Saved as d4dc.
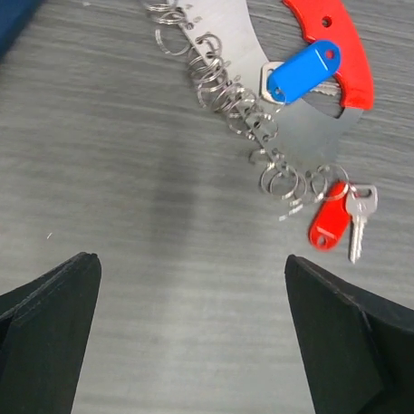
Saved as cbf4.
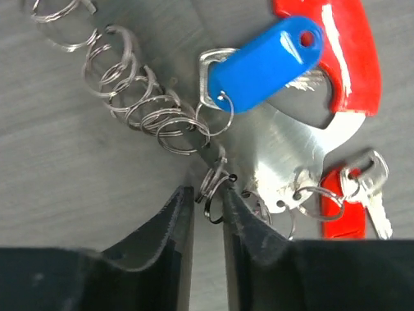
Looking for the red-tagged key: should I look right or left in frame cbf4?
right
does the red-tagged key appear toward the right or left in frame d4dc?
right
